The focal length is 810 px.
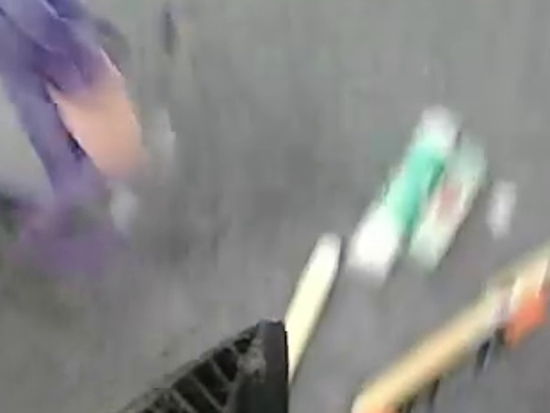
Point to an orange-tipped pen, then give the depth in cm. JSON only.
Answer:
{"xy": [442, 362], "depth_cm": 35.7}

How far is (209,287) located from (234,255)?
1.8 cm

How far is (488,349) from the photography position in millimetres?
363

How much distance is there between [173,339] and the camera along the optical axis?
339 millimetres

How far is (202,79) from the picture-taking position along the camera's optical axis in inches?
14.72

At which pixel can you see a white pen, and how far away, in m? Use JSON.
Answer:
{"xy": [303, 296], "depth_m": 0.351}

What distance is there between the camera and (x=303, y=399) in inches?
13.48

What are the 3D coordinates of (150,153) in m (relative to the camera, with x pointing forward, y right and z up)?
(0.359, -0.054, 0.023)

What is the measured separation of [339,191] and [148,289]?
0.317ft

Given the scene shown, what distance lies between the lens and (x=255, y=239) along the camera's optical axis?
357 millimetres

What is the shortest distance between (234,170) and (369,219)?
66mm

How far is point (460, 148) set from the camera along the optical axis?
0.390 metres

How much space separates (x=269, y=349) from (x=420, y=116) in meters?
0.286

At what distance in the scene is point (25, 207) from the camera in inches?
13.32

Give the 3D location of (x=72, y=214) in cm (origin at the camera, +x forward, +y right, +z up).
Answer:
(34.3, -8.4, -0.3)

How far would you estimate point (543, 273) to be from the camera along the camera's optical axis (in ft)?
1.239
